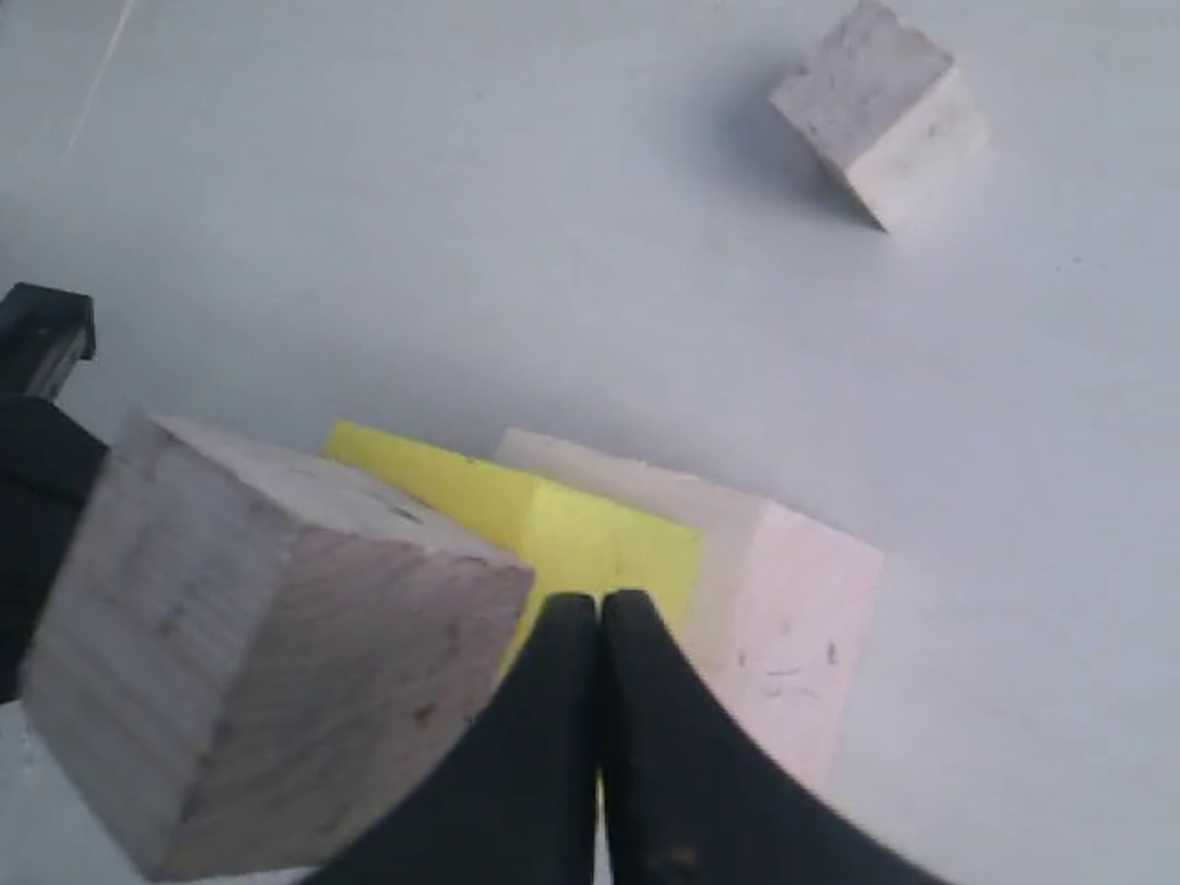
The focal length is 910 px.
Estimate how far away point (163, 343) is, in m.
0.531
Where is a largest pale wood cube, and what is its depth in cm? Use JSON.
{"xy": [271, 637], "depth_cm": 11.7}
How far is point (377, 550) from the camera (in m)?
0.126
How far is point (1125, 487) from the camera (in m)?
0.225
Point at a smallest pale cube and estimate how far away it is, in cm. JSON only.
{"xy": [878, 100], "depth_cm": 24.5}
